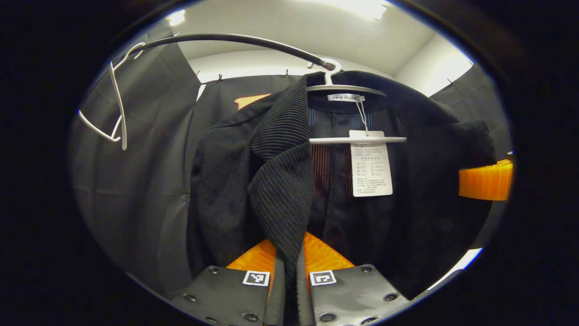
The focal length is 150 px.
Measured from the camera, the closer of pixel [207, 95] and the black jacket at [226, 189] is the black jacket at [226, 189].
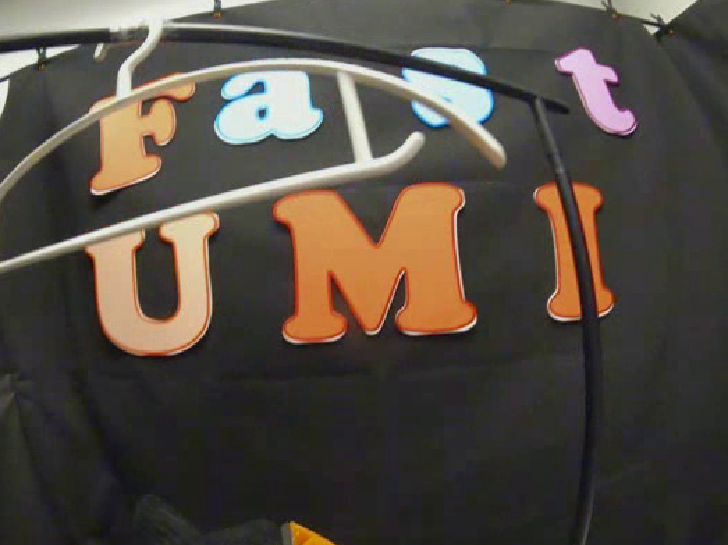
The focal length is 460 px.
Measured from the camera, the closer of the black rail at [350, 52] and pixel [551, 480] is the black rail at [350, 52].
